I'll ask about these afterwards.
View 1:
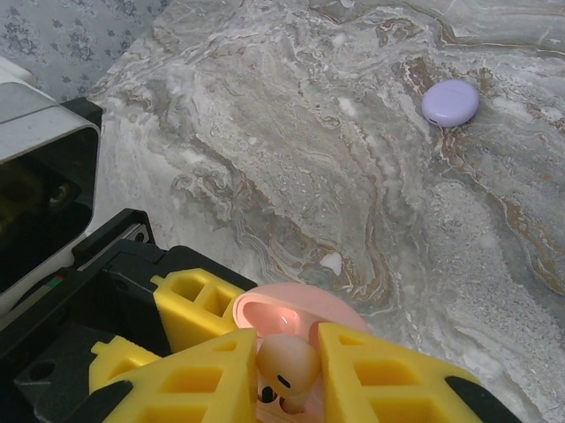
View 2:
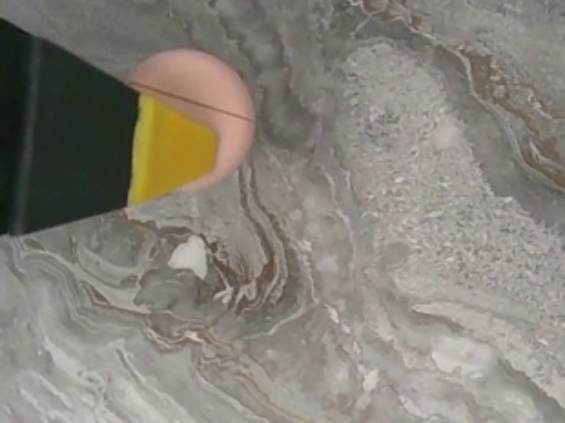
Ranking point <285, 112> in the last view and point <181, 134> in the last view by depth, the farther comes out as point <285, 112> in the last view.
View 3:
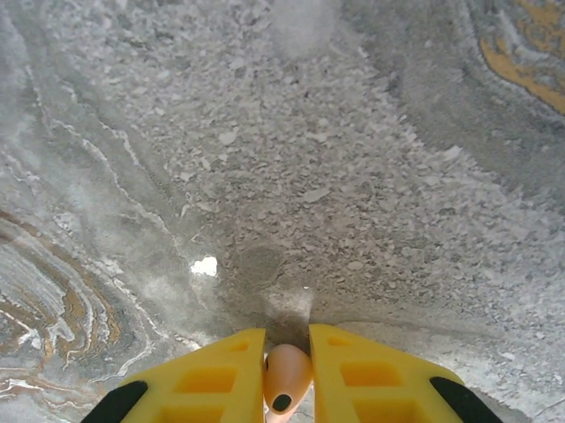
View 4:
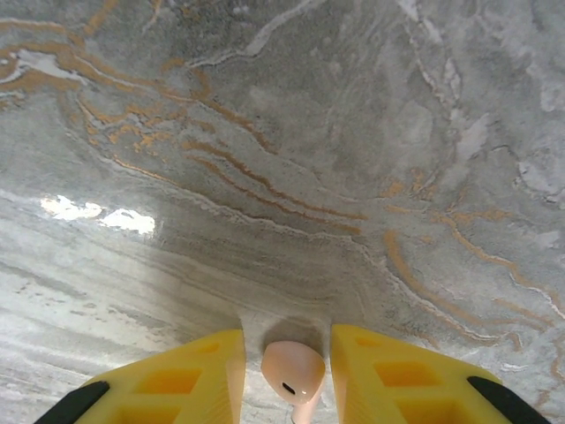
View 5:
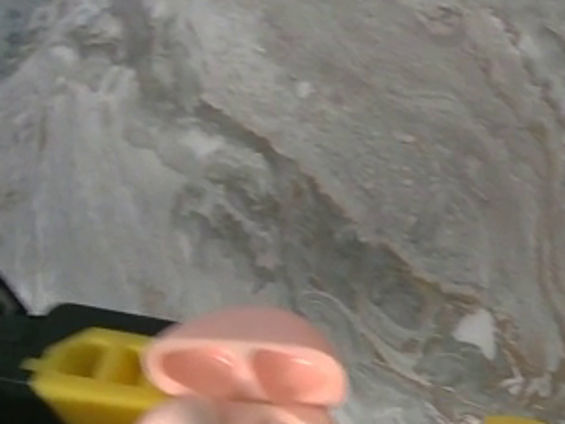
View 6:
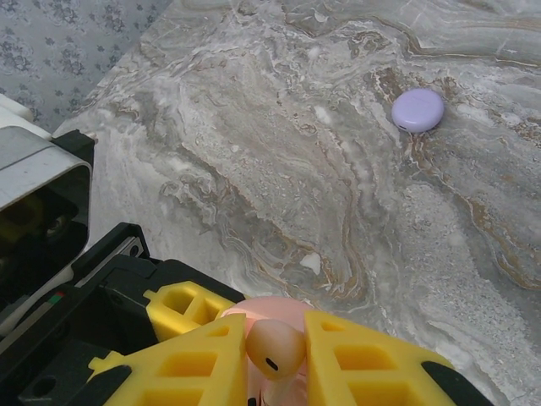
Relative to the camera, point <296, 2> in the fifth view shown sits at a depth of forty-four centimetres.
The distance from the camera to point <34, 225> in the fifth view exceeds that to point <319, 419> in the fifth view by forty centimetres.
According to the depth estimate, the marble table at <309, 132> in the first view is thirty-eight centimetres from the camera.
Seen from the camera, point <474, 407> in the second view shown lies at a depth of twenty-six centimetres.
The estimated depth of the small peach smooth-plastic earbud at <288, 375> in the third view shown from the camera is nine centimetres.
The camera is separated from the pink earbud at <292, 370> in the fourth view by nine centimetres.
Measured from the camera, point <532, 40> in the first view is thirty-four centimetres away.
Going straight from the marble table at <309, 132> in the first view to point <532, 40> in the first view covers twenty-four centimetres.
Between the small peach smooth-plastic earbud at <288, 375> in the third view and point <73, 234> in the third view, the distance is seven centimetres.
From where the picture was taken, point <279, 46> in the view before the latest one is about forty-four centimetres away.
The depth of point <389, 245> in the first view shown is thirty centimetres.
